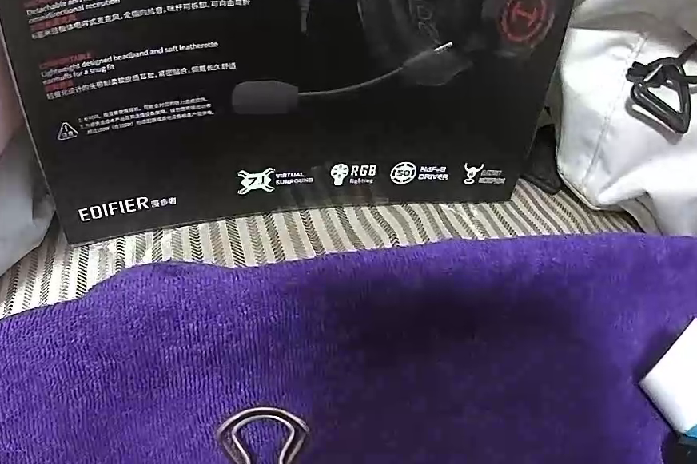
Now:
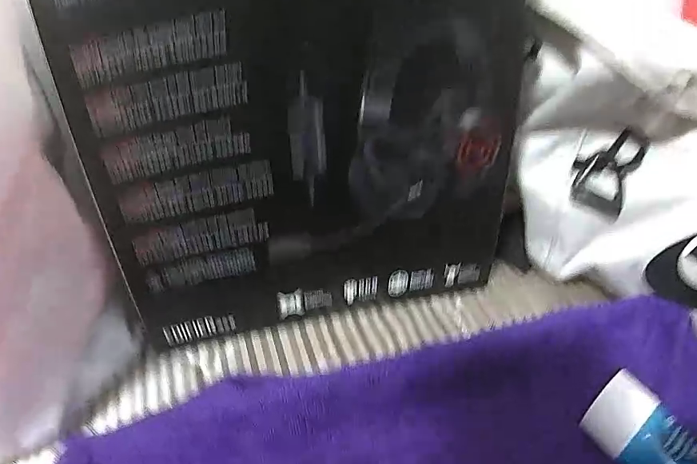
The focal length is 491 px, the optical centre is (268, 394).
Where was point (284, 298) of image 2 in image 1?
[247, 177]
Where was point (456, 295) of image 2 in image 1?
[470, 204]
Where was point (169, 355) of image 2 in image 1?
[86, 244]
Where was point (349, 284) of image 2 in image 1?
[338, 169]
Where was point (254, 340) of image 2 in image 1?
[201, 228]
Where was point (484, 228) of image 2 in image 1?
[517, 128]
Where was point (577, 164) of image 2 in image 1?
[637, 69]
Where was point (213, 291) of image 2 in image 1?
[150, 156]
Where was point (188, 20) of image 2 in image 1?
out of view
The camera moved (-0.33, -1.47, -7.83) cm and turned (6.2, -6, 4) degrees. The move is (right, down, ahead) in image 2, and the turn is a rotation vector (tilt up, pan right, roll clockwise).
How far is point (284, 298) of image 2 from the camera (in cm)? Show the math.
In image 1: (247, 177)
Lens distortion: too large to triangulate
Estimated depth ~ 26.4 cm
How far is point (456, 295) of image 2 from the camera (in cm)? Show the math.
In image 1: (470, 204)
Lens distortion: too large to triangulate
Estimated depth ~ 28.4 cm
